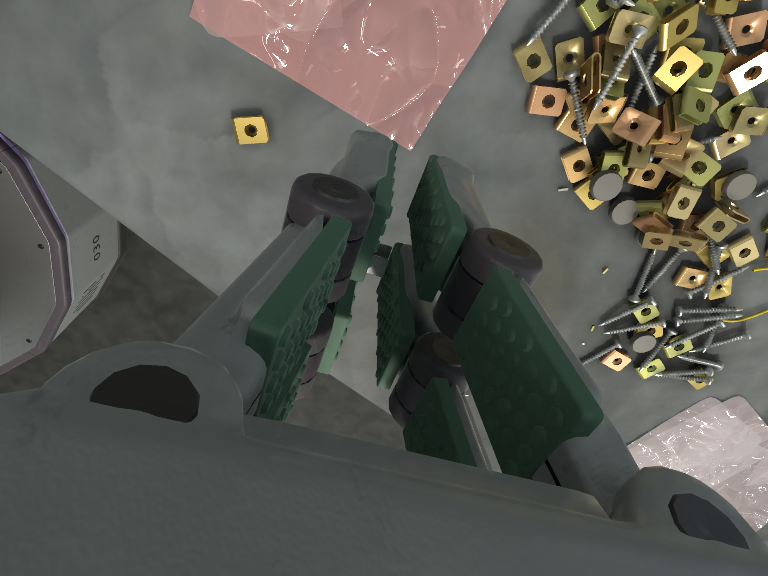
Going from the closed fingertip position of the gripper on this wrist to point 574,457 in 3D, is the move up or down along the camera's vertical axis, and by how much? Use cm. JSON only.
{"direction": "down", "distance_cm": 3.3}

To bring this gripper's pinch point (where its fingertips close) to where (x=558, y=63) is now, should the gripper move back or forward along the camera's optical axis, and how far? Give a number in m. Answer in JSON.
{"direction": "forward", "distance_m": 0.065}

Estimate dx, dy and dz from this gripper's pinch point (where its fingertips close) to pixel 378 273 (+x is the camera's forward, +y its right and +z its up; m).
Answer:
(0.021, -0.002, -0.006)

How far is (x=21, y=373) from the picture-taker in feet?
3.74

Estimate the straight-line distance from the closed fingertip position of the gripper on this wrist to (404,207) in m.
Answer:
0.11

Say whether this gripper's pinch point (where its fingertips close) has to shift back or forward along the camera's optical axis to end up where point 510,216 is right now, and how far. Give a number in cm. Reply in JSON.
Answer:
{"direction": "forward", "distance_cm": 10.8}

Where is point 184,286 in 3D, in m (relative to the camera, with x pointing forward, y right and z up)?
(0.997, -0.437, 0.003)

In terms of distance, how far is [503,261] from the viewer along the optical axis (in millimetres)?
85

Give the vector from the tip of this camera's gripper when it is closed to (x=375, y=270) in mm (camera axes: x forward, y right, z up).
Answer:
(20, -3, -5)

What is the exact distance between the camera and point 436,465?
47mm

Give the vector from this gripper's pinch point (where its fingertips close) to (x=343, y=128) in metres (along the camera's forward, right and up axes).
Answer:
(0.085, -0.019, 0.064)

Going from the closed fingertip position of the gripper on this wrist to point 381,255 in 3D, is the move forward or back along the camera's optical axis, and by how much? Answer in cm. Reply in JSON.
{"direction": "forward", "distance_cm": 2.1}

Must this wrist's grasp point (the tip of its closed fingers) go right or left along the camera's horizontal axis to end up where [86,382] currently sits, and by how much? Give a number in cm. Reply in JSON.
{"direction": "left", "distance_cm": 2.5}

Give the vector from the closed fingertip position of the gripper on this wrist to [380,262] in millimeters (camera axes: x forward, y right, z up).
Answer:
(18, -1, -3)

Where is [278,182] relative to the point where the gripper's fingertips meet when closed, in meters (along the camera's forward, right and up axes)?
(0.099, -0.053, 0.042)

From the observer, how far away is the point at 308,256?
6.6 centimetres

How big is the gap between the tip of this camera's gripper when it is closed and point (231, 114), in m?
0.13
